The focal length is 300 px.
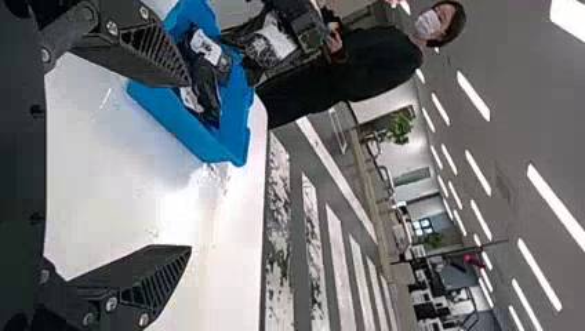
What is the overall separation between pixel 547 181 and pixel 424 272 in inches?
193.94

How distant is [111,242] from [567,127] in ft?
14.003

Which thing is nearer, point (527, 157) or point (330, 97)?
point (330, 97)

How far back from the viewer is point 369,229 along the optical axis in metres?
6.334

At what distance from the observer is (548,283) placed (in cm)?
475.1

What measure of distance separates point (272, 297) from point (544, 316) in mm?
6054

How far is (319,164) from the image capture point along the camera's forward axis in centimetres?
437.4

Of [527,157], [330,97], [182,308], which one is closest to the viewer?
[182,308]

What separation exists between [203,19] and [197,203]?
15.23 inches

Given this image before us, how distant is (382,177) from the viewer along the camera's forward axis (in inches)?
330.38

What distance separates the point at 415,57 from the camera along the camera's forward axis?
1.551m

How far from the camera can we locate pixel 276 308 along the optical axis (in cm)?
204.6

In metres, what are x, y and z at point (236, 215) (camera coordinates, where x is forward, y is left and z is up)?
(0.602, 0.121, -0.104)

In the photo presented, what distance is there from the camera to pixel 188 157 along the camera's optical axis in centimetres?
52.5

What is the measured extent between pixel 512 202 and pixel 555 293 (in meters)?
1.480

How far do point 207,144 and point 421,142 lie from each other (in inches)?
329.14

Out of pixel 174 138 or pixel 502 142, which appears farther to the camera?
pixel 502 142

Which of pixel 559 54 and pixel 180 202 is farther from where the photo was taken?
pixel 559 54

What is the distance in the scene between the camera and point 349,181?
20.105 feet

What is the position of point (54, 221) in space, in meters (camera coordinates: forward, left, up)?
(0.298, 0.244, -0.058)

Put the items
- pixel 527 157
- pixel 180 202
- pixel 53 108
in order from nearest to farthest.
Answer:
1. pixel 53 108
2. pixel 180 202
3. pixel 527 157

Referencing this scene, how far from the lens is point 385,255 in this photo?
6.598 metres

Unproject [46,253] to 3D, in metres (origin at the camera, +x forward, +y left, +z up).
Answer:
(0.284, 0.239, -0.085)
